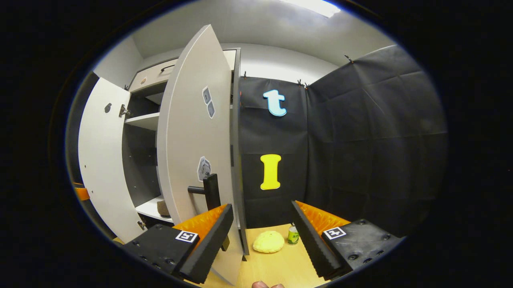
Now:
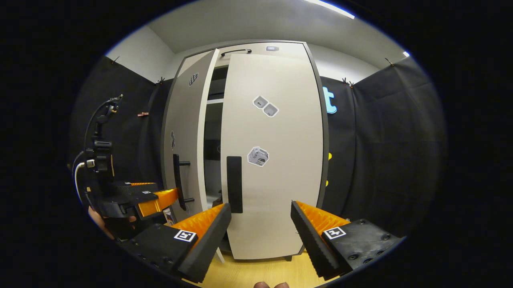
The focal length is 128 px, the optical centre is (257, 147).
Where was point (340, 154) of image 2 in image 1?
[291, 155]
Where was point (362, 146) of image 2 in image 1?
[315, 147]
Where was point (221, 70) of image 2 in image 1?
[160, 85]
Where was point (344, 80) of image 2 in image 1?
[298, 81]
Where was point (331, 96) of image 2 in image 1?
[281, 98]
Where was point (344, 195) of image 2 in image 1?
[301, 195]
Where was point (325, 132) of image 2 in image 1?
[233, 139]
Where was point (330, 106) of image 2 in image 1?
[278, 109]
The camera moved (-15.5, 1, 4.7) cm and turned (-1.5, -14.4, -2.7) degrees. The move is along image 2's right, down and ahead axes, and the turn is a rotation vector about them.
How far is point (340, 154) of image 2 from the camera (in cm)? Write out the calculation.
In image 1: (291, 155)
Lens distortion: too large to triangulate
Depth by eye: about 87.9 cm
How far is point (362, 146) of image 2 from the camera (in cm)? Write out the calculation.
In image 1: (315, 147)
Lens distortion: too large to triangulate
Depth by eye: about 79.9 cm
